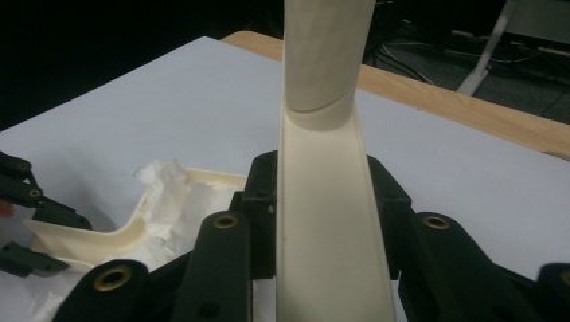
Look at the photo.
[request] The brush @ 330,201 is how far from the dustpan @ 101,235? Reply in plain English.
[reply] It's about 21.1 cm.
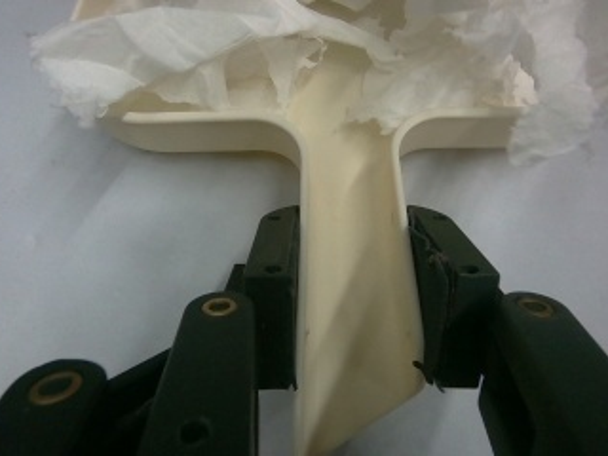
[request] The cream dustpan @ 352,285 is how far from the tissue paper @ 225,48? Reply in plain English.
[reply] It's about 6.4 cm.
